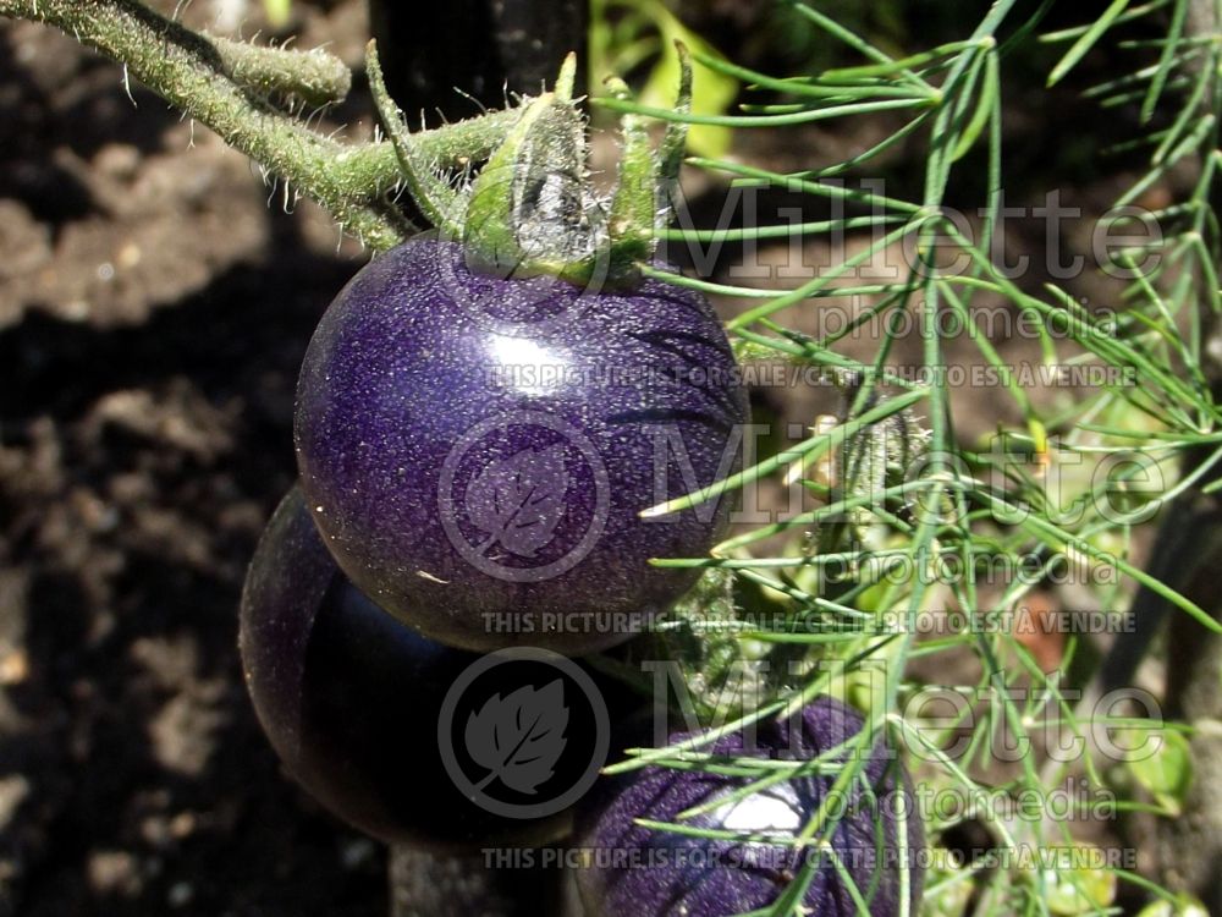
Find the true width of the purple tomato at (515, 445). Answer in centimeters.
Around 4 cm across.

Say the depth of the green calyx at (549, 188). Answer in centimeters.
That's 18 cm.

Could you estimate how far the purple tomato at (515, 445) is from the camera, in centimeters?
Estimated at 17 cm.

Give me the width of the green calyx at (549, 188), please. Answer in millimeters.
About 24 mm.

